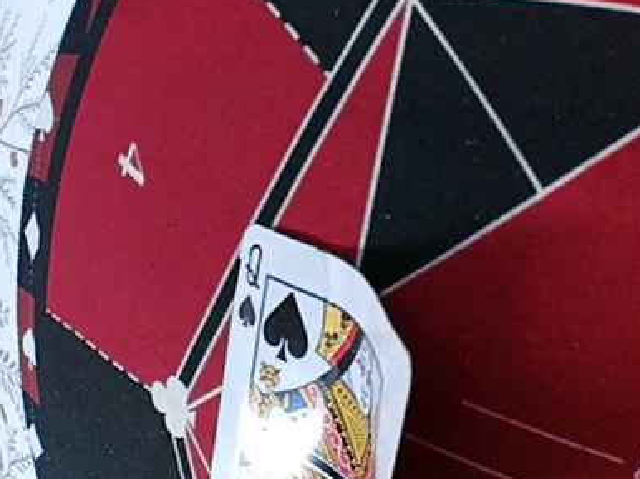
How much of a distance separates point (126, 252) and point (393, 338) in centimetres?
8.3

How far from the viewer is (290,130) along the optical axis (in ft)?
0.35

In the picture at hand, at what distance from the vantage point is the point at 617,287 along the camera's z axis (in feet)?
0.24

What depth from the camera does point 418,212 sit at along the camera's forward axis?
9.2 centimetres

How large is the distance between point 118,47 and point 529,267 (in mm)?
122

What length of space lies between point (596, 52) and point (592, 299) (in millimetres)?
36

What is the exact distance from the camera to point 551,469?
0.262 feet

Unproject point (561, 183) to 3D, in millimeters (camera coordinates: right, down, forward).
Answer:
(35, -8, 77)

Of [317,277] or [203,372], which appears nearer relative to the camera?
[317,277]

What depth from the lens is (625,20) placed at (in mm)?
69

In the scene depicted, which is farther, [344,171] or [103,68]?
[103,68]

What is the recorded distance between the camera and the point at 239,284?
0.12 m

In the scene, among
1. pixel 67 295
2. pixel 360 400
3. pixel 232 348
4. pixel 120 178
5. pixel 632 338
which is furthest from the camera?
pixel 67 295

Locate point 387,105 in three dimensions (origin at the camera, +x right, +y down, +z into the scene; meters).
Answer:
(0.011, -0.023, 0.094)

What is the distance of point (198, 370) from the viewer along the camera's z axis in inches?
5.05

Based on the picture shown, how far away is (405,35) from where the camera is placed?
91mm

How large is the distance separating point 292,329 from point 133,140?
2.70 inches

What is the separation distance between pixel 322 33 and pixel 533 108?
43 millimetres

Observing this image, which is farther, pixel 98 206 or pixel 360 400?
pixel 98 206

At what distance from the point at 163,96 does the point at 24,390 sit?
5.45 inches

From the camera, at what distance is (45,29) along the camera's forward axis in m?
0.18

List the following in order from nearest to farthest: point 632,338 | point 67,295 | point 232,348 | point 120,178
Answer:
point 632,338 → point 232,348 → point 120,178 → point 67,295

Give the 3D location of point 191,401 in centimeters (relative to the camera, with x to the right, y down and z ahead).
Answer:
(-3.1, 3.9, 13.1)
